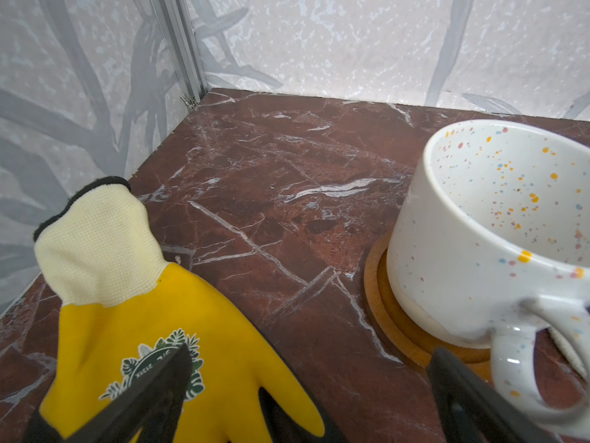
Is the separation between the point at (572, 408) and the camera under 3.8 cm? nope
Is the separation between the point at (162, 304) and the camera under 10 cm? nope
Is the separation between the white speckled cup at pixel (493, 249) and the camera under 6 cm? nope
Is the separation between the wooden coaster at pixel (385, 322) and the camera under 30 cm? yep
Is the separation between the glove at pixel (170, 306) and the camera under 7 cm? nope
